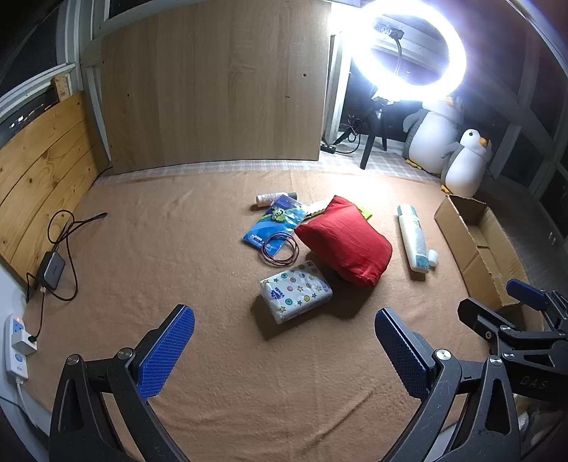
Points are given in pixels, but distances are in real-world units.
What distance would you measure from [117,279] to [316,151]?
495mm

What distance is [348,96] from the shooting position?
487 millimetres

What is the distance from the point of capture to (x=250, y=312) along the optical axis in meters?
0.260

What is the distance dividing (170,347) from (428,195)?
0.590m

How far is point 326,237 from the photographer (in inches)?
10.31

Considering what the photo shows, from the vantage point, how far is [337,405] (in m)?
0.189

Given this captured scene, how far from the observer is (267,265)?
30.7 cm

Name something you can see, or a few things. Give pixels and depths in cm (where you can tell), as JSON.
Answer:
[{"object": "open cardboard box", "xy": [479, 248]}, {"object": "blue packet", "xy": [275, 221], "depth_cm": 34.7}, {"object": "white lotion bottle", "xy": [413, 239], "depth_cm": 32.4}, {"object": "star-printed tissue pack", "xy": [295, 291], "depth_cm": 25.2}, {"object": "power strip", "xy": [17, 359]}, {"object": "coiled cable", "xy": [280, 248]}]

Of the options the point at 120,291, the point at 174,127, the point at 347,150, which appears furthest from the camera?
the point at 347,150

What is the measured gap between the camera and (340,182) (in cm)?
45.2

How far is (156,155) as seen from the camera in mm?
449

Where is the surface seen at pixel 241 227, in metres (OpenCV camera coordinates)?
(-0.071, -0.023, 0.350)

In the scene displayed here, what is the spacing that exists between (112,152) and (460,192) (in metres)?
0.955

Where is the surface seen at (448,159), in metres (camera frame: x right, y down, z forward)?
(0.456, -0.230, 0.450)

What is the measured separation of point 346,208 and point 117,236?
0.400m

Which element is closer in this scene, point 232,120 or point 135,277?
point 135,277

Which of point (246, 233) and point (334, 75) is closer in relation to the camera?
point (246, 233)

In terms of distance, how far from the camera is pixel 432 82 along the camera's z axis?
309 mm
